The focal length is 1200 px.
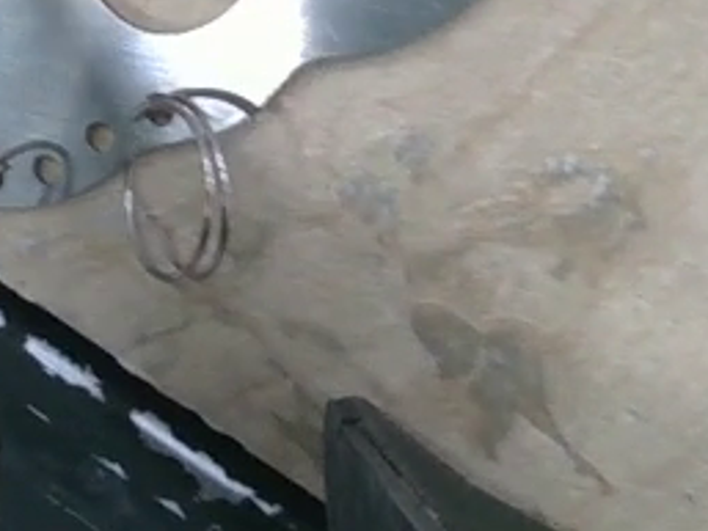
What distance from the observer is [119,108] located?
0.152 m

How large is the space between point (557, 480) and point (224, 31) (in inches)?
2.65

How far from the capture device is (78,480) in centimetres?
16.6

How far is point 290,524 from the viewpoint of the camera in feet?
0.520

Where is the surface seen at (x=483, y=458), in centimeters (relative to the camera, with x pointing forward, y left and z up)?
(15.1, -1.5, -2.3)

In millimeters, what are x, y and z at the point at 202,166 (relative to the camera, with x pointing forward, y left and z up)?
(151, 19, 13)

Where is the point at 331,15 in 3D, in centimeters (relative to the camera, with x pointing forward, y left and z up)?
(14.1, 0.3, 3.0)

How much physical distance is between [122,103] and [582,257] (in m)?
0.060

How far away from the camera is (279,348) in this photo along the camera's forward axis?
15.5 cm

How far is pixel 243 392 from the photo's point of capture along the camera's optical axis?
0.517 ft

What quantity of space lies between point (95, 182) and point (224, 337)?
0.087 ft

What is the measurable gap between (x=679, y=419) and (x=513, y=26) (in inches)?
1.90

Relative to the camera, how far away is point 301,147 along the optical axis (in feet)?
0.482

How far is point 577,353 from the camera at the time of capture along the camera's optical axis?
14.4 cm

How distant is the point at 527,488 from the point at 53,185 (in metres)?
0.072

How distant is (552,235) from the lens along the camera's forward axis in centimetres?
14.1

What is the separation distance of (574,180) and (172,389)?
6.0 cm

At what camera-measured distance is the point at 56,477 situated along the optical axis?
167 millimetres

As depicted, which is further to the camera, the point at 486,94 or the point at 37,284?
the point at 37,284
